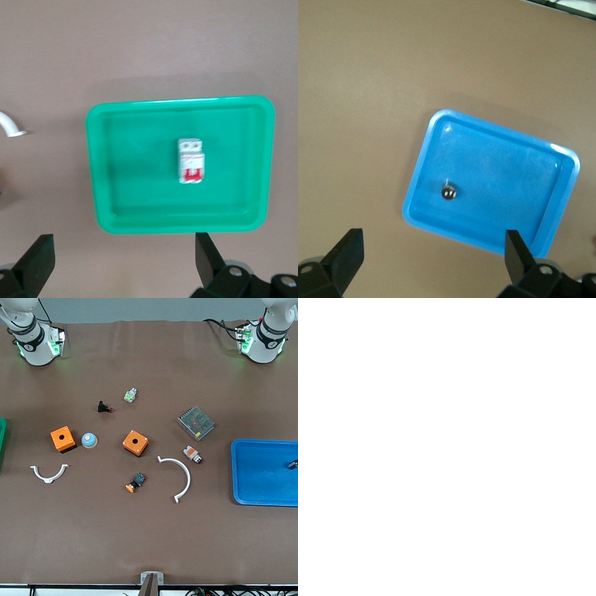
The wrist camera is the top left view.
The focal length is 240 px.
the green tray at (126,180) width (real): 336 mm.
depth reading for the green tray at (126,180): 490 mm.
